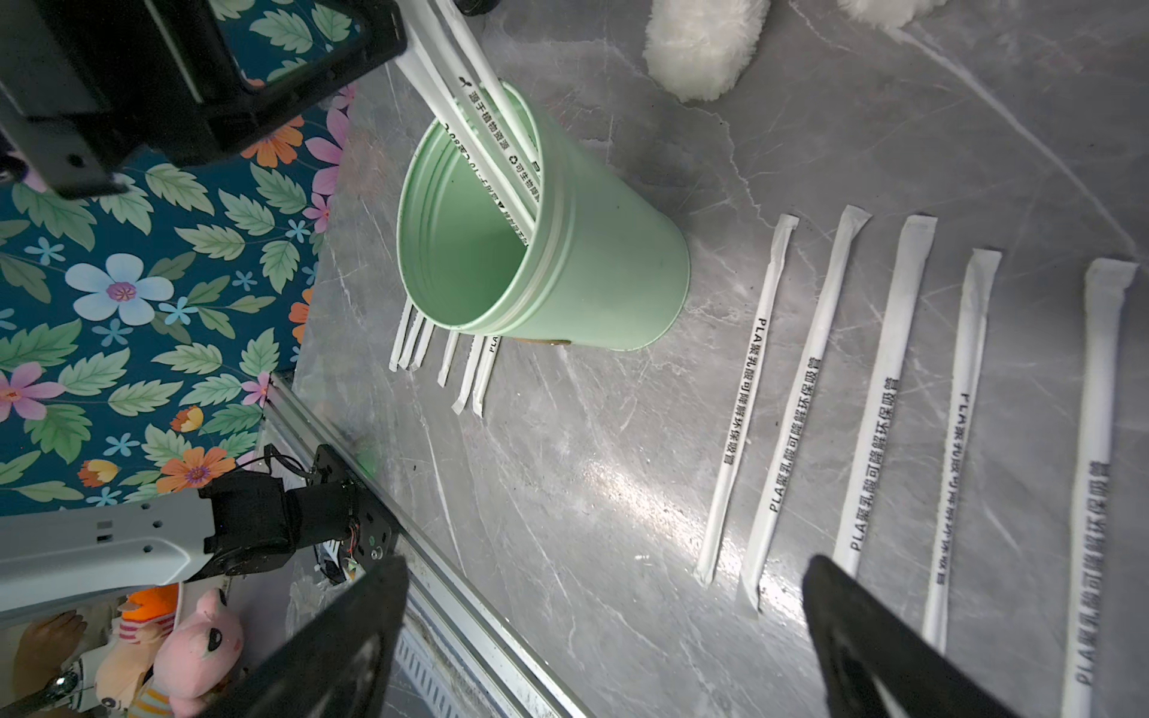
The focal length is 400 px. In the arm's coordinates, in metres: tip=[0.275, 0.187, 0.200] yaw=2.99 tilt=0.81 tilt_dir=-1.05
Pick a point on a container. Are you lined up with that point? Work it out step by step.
Container: at (596, 274)
Where the gripper would land if it went straight down: (760, 474)
Gap right in the image ≈ -0.048 m
Gap up in the image ≈ 0.099 m
Image right, in the arm's axes = (cos(yaw), sin(yaw)) = (cos(2.99), sin(2.99)) = (-0.989, 0.151)
Image up, in the arm's axes = (-sin(yaw), cos(yaw)) = (-0.151, -0.989)
Move = gap right * image right + gap up * image up = -0.048 * (-0.989, 0.151) + 0.099 * (-0.151, -0.989) = (0.033, -0.105) m
Target = tip + move = (0.275, 0.187) + (0.033, -0.105) = (0.308, 0.082) m
Length of the move = sqrt(0.033^2 + (-0.105)^2) = 0.110 m
Lined up (within 0.02 m)? 0.110 >= 0.02, so no
